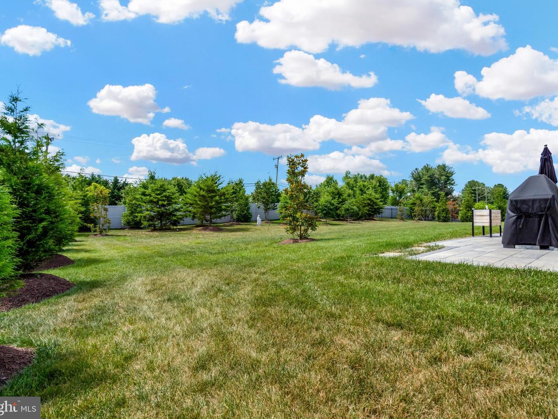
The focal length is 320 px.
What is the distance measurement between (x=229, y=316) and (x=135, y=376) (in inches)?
55.5

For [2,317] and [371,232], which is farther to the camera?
[371,232]

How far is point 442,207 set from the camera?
35649 millimetres

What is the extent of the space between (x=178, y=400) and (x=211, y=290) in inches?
119

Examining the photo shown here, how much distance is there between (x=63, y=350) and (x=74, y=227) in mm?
6134

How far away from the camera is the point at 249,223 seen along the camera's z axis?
30.5 metres

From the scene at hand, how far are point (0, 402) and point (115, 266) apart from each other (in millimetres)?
6264

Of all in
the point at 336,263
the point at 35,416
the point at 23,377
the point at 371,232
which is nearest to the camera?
the point at 35,416

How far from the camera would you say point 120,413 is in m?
2.06

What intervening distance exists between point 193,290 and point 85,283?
246 cm

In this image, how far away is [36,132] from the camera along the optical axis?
770 cm

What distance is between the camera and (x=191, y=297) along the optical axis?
4.80 meters

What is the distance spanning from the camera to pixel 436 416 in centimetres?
189

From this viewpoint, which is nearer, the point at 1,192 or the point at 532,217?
the point at 1,192

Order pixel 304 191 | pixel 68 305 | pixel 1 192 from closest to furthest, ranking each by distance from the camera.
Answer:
pixel 1 192, pixel 68 305, pixel 304 191

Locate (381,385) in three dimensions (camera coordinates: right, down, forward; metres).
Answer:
(0.72, 1.24, 2.20)

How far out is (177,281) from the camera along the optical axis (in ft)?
19.7

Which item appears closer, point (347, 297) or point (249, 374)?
point (249, 374)

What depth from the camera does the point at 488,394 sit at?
2.04 m

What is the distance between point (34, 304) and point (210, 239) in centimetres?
1085

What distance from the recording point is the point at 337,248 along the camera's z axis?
30.0ft

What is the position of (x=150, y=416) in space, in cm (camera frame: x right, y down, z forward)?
(-81, 130, 201)

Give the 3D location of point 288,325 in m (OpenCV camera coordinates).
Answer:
(0.11, 1.25, 3.39)
